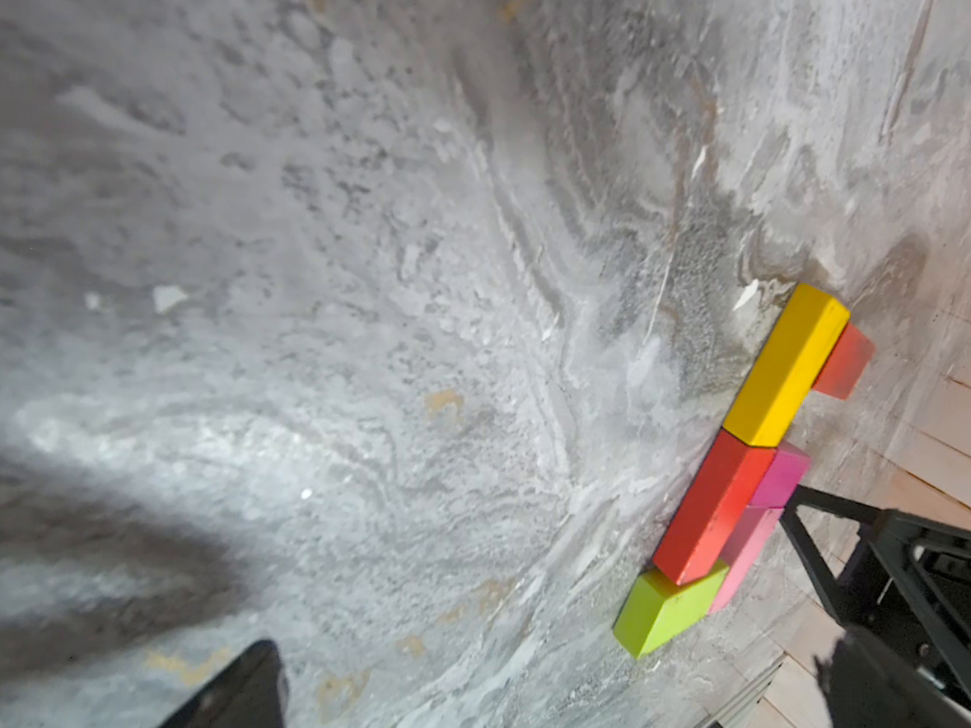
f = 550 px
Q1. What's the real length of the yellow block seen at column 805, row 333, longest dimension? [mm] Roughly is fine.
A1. 59

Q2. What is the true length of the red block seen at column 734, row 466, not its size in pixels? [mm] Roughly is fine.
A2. 60

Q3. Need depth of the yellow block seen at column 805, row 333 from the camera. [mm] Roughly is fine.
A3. 201

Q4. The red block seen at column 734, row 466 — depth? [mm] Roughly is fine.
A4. 212

